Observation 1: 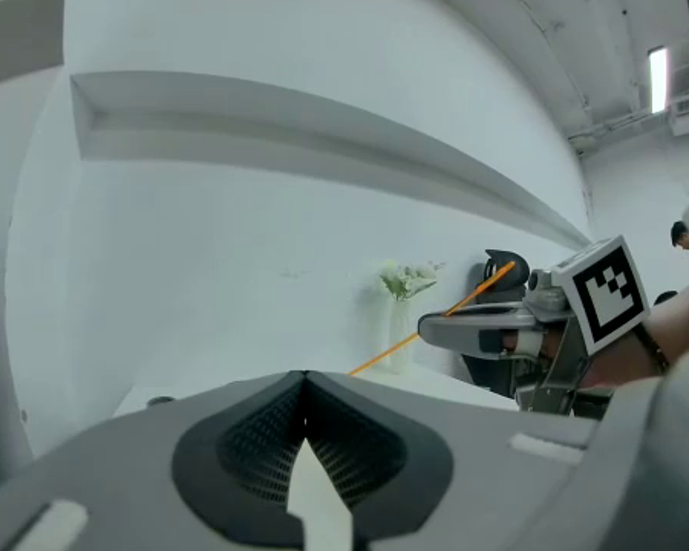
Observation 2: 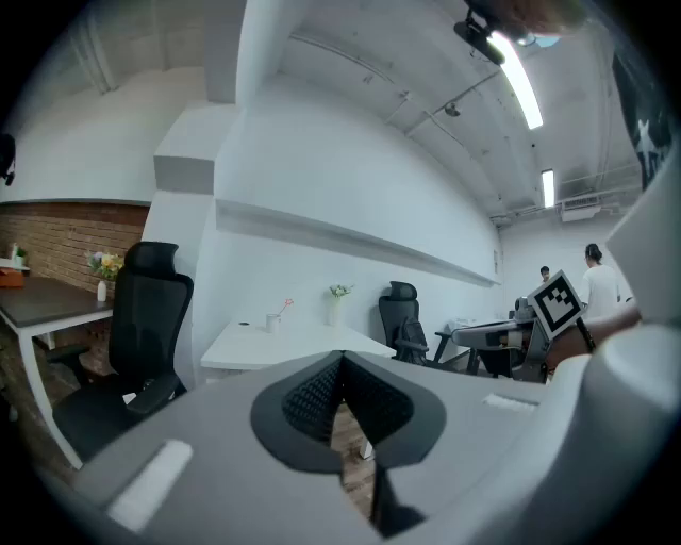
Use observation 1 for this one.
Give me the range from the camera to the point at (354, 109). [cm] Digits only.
51.3
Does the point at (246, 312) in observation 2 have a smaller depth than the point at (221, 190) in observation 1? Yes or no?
No.
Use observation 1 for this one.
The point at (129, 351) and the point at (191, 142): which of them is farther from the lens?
point at (191, 142)
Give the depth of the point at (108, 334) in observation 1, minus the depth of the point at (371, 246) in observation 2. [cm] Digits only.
-103.4
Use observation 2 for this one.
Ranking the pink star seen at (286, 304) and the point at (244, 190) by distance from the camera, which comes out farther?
pink star seen at (286, 304)
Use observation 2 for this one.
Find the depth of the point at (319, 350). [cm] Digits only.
66.1
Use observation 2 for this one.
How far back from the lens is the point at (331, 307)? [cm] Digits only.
119.6
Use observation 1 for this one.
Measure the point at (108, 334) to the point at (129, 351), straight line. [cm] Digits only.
6.6
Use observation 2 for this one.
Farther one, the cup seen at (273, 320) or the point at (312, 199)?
point at (312, 199)
